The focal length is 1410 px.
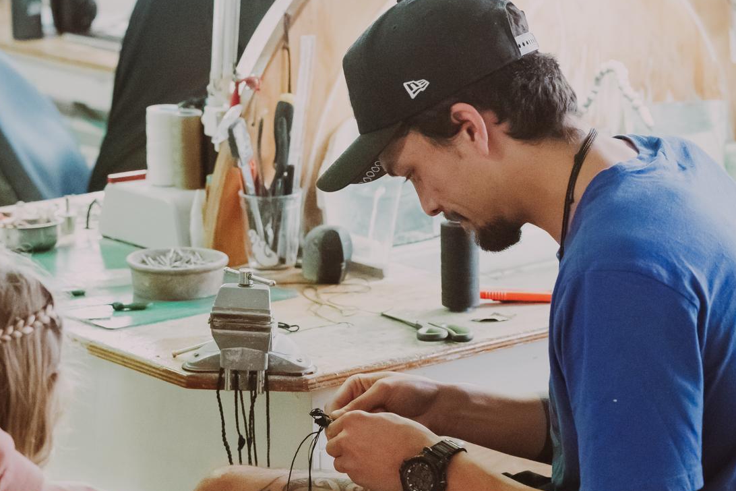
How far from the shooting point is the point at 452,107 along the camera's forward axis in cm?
149

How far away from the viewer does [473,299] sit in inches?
83.0

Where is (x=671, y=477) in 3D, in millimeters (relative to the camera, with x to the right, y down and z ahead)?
(265, 203, 1240)

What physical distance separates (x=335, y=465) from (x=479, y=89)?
0.44 metres

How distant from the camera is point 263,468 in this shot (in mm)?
1718

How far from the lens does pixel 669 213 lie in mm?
1338

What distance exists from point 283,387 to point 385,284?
1.65 ft

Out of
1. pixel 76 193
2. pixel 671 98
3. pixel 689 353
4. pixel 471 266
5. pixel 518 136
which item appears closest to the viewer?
pixel 689 353

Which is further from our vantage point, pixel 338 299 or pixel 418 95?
pixel 338 299

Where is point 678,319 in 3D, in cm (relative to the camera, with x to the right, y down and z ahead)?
(27, 7, 126)

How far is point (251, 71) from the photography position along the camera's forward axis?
2294 mm

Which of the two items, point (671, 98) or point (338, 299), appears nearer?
point (338, 299)

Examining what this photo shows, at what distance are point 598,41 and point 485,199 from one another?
1.26 meters

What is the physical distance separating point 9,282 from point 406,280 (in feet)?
3.25

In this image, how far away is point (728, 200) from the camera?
1.49 m

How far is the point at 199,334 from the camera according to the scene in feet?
6.46

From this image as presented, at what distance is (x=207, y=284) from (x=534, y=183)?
79 centimetres

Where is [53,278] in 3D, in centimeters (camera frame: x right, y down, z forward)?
(-51, 5, 225)

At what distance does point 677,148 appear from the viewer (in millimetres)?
1519

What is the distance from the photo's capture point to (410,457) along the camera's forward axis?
1.48 meters

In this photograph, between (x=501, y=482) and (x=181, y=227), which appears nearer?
(x=501, y=482)

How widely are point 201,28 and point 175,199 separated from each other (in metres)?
1.04

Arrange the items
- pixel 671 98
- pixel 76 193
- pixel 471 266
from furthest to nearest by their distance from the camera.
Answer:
pixel 76 193 > pixel 671 98 > pixel 471 266
